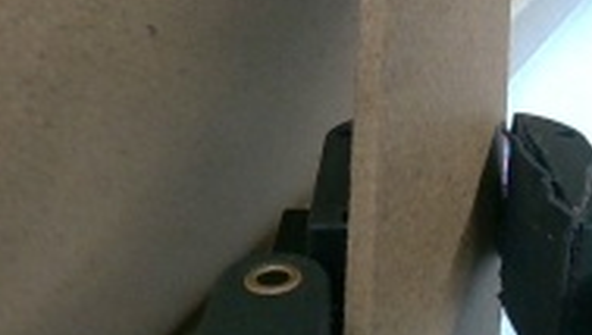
### At what distance from the camera does point (590, 205) appear?
1. 0.07 m
2. 0.05 m
1.

### How far is point (496, 161) from where the picture was taken?
1. 0.09 m
2. 0.05 m
1.

### farther from camera: point (534, 17) or point (440, 195)?
1. point (534, 17)
2. point (440, 195)
1.

### How far off is point (490, 92) from point (327, 311)? Round it.
0.04 m

